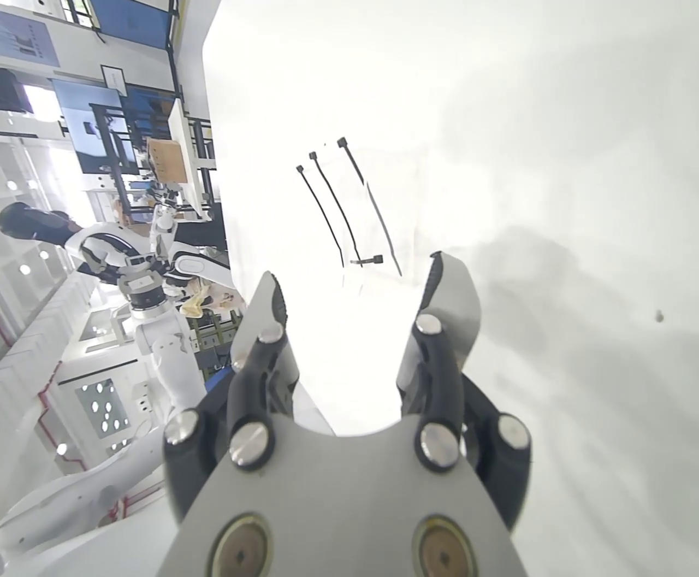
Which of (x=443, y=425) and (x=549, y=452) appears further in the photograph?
(x=549, y=452)

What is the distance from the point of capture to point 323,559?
4.2cm

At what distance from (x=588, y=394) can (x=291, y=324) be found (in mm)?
354

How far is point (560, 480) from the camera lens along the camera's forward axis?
121mm

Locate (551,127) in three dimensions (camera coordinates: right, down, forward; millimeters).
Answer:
(81, -62, 101)

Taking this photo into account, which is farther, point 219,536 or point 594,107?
point 594,107

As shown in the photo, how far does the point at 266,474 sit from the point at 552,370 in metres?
0.130

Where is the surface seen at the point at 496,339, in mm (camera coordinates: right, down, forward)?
(78, 34, 136)

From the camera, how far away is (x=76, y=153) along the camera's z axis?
3.633 m

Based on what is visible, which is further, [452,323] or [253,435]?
[452,323]

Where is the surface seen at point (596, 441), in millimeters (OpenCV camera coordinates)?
(105, 72, 107)

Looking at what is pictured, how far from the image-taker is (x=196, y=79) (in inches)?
123.61

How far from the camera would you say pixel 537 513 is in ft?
0.433

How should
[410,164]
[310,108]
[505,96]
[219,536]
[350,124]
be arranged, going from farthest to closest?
[310,108], [350,124], [410,164], [505,96], [219,536]

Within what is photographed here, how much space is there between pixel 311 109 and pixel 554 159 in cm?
21.2

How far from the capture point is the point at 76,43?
3.172 m

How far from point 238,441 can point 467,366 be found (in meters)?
0.137

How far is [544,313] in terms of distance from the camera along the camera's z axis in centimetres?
11.6

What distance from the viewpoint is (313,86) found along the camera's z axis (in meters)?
0.223

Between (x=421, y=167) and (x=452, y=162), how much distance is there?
2.1cm

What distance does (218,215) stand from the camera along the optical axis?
2.524 meters

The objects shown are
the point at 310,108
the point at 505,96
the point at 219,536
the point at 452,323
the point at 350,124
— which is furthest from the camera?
the point at 310,108

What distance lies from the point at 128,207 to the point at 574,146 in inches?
110.70
